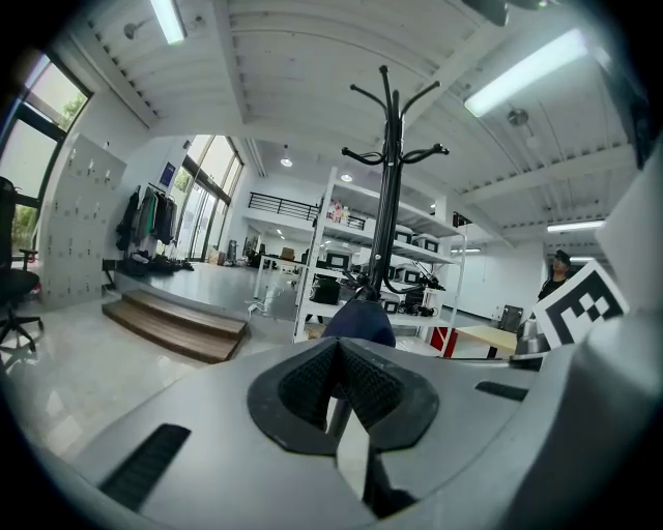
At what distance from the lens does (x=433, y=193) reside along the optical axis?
2.239 metres

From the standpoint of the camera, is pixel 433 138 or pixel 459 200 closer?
pixel 433 138

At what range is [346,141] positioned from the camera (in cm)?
184.1

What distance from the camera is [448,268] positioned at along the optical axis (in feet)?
6.792

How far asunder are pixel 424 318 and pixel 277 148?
19.595ft

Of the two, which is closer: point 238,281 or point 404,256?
point 404,256

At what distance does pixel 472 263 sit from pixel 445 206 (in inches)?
147.10

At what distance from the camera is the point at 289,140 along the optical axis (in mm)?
1713

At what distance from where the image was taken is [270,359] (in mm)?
67

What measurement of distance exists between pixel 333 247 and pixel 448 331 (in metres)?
1.841

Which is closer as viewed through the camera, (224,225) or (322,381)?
(322,381)

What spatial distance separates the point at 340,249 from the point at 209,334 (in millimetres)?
1610

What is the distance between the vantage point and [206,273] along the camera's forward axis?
9.927 feet

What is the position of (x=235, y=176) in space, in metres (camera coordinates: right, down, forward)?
(-3.802, -3.381, 5.056)

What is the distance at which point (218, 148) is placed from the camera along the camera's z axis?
3424 mm

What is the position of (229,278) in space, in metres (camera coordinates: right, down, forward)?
(-2.350, 0.361, 3.153)

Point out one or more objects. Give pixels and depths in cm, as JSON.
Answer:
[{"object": "cap", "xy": [357, 321], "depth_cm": 23.0}, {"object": "stand", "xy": [392, 187], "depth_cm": 34.4}]

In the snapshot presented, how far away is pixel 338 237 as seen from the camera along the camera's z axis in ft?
5.895
